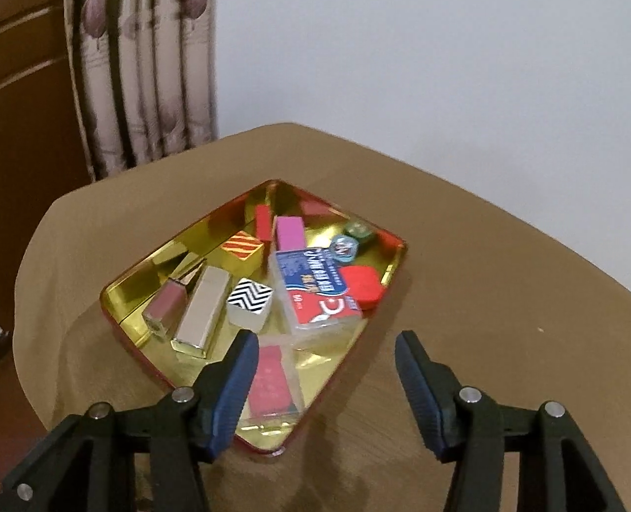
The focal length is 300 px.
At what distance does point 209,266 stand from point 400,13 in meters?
0.535

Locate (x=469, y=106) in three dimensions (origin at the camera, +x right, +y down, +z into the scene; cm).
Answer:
(27.0, -26.5, 43.7)

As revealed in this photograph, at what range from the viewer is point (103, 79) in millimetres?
528

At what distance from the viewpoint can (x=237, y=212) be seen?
1.016 feet

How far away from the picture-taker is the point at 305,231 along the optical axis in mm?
351

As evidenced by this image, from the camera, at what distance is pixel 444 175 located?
54.4 centimetres

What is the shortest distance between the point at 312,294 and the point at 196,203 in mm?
224

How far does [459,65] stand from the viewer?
404 mm

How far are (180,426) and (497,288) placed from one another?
1.223ft

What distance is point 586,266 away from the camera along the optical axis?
389 millimetres

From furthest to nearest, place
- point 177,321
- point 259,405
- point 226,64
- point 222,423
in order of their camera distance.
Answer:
point 226,64 → point 177,321 → point 259,405 → point 222,423

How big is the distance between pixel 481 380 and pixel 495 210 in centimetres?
36.0

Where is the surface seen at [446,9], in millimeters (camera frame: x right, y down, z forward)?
(219, -424, 353)

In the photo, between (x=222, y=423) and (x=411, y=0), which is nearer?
(x=222, y=423)

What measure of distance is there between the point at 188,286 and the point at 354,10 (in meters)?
0.577

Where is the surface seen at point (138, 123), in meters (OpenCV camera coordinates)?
(-0.499, -0.367, 0.681)

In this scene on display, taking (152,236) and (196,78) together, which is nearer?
(152,236)

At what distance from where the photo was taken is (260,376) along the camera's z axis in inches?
8.35

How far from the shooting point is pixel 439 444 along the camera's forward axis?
0.062 metres

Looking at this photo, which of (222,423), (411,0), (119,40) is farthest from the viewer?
(119,40)

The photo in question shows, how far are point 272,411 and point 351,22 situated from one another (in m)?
0.642

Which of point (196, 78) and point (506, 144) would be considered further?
point (196, 78)

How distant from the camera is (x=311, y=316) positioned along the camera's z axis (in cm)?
23.1
